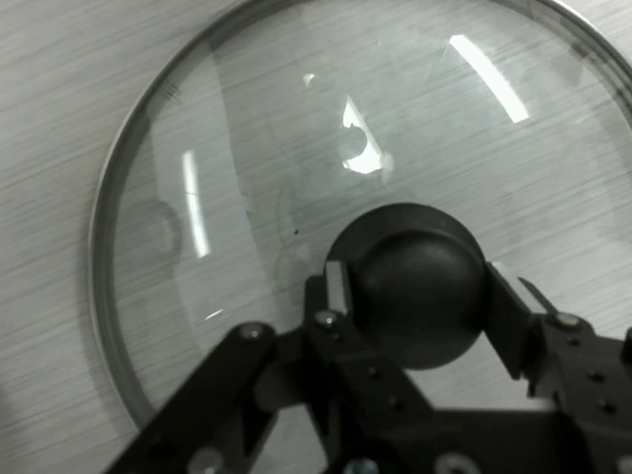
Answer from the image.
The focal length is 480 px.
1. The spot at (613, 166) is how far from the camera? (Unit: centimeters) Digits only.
21.2
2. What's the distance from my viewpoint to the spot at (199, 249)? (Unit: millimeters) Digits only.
215
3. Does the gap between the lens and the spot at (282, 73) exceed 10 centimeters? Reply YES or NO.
YES
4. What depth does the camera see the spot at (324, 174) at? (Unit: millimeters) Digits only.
213
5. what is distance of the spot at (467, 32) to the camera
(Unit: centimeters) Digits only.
20.8
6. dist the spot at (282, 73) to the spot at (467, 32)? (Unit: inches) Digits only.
3.2
